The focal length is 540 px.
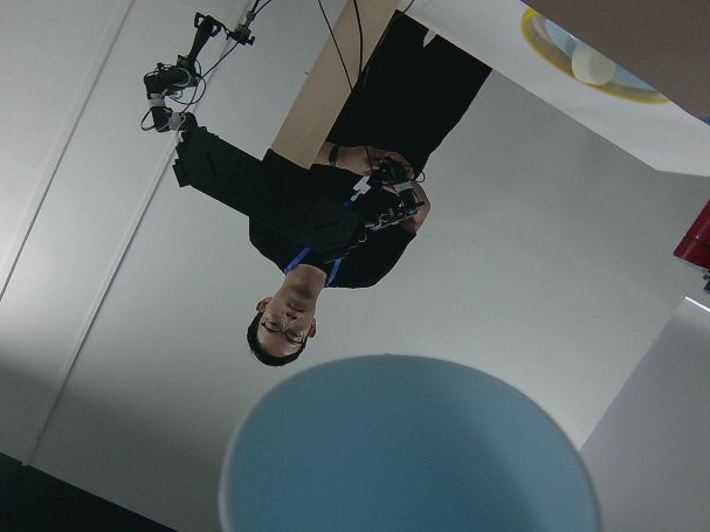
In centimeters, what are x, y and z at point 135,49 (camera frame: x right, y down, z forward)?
(-95.2, -93.8, 233.4)

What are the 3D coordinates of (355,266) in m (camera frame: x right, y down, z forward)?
(0.000, 0.000, 1.702)

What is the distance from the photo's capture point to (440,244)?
254.1cm

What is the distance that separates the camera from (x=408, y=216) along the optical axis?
1.52 m

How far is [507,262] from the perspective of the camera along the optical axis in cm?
257.0

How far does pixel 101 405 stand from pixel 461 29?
2.42 m

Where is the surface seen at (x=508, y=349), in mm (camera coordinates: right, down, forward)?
(748, 406, 2661)

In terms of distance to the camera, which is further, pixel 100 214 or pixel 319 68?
pixel 100 214

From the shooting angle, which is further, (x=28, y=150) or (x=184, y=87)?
(x=28, y=150)

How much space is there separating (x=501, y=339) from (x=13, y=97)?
2.48 metres

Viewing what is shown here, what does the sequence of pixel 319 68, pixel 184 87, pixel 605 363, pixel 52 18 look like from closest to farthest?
1. pixel 319 68
2. pixel 184 87
3. pixel 52 18
4. pixel 605 363

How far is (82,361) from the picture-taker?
8.514ft

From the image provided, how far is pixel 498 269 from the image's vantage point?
2.58 m

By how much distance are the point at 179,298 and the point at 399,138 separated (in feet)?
4.82

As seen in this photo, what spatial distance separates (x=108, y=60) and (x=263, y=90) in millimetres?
679

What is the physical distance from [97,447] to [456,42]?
252.7 cm

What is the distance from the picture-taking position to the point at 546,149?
2.47 m

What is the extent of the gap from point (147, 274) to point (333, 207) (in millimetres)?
1634

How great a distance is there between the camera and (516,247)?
2558mm

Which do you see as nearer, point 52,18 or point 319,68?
point 319,68

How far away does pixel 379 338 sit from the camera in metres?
2.62

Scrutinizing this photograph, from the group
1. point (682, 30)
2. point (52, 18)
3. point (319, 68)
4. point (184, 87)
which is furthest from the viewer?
point (52, 18)

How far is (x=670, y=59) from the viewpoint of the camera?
1.620ft
